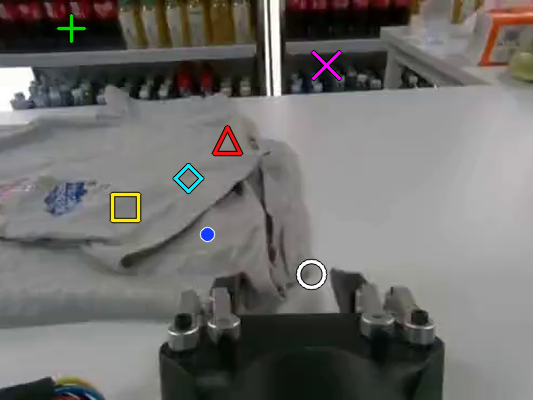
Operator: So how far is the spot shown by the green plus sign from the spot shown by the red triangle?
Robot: It comes to 1.058 m.
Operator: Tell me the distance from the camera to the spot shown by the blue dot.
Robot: It's about 0.289 m away.
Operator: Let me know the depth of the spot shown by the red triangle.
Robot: The camera is 0.434 m from the spot shown by the red triangle.
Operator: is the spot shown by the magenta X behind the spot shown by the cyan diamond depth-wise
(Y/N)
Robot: Y
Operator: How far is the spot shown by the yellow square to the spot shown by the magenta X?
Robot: ~1.275 m
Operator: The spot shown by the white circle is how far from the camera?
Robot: It's 0.251 m away.
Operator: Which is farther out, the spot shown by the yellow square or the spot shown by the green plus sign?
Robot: The spot shown by the green plus sign lies farther out.
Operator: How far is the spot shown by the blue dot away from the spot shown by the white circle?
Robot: Approximately 0.091 m.
